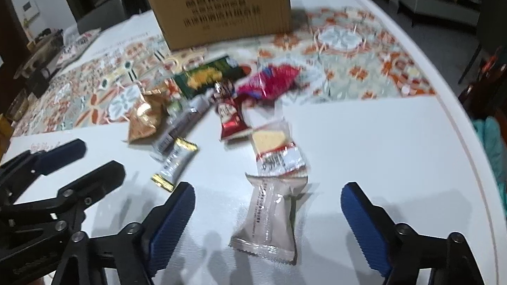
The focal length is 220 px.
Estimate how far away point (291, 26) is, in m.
0.373
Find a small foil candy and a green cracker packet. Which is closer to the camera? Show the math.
Small foil candy: at (183, 150), depth: about 21.5 cm
Green cracker packet: at (193, 82), depth: about 26.1 cm
Compare the depths: 21.5 < 26.1
Closer to the camera: small foil candy
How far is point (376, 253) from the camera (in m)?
0.065
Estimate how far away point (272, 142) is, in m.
0.204
